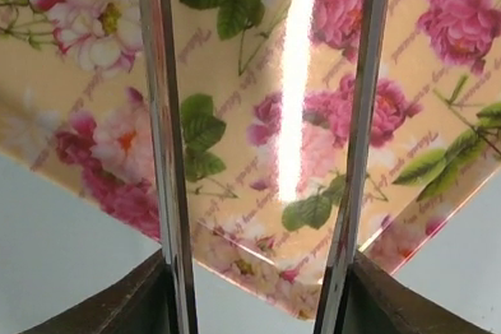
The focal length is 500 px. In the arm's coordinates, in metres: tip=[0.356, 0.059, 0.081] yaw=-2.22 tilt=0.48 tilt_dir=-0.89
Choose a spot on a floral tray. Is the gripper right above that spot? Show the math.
Floral tray: pixel (8, 22)
Going straight down, the gripper lands at: (241, 178)
Offset right in the image ≈ -0.078 m
Offset up in the image ≈ 0.064 m
Image right, in the arm's axes = (cos(yaw), sin(yaw)) = (cos(-2.22), sin(-2.22)) = (-0.605, -0.797)
Image up, in the arm's axes = (-sin(yaw), cos(yaw)) = (0.797, -0.605)
Move = offset right × image right + offset up × image up = -0.078 × (-0.605, -0.797) + 0.064 × (0.797, -0.605) = (0.098, 0.023) m
New position = tip + move = (0.356, 0.059) + (0.098, 0.023) = (0.454, 0.082) m
Length of the move = √(0.098² + 0.023²) = 0.101 m
Lined up (within 0.02 m)? 0.101 ≥ 0.02, so no
